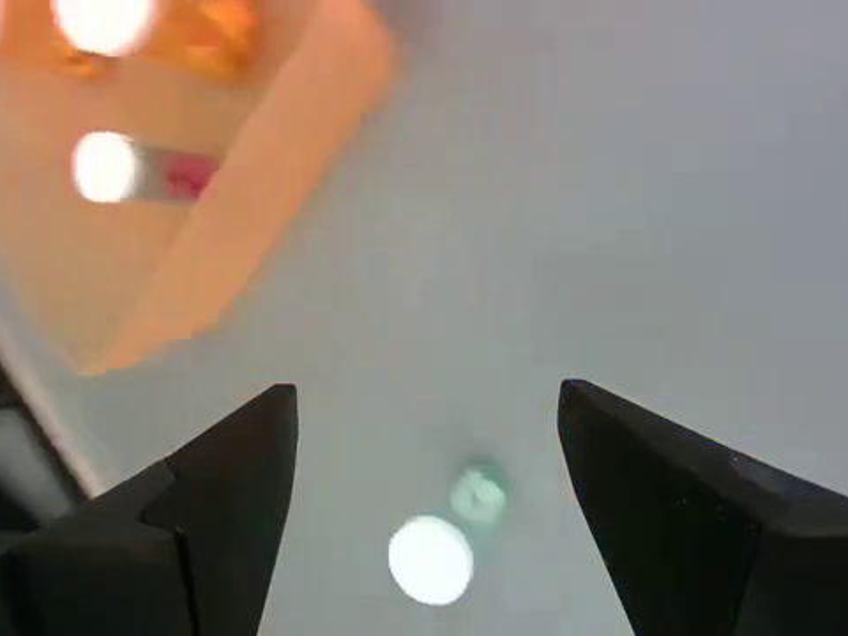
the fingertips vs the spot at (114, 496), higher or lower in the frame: higher
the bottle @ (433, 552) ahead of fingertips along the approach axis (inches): 2
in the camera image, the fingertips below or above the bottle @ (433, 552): above
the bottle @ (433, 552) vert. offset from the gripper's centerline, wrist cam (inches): down: 3
